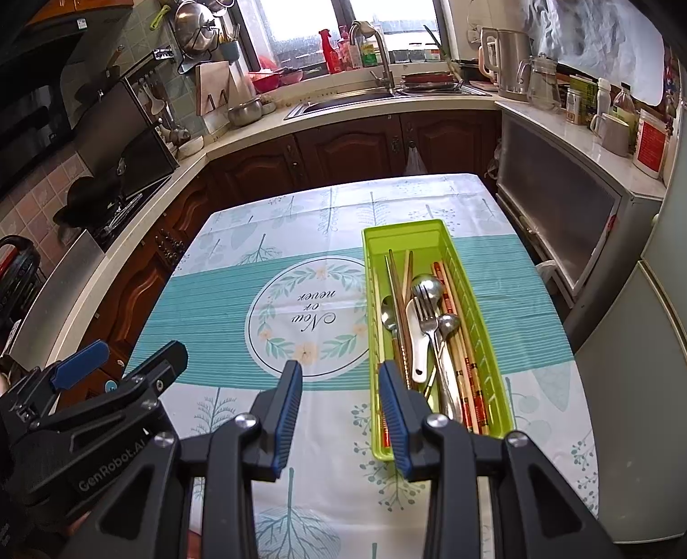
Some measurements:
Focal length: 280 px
camera range to the spot at (256, 503) ... 200 mm
farther target (the spot at (386, 355), the spot at (352, 435)) ... the spot at (386, 355)
more distant: the spot at (481, 176) or the spot at (551, 348) ... the spot at (481, 176)
depth reading for the spot at (379, 154) ... 906 mm
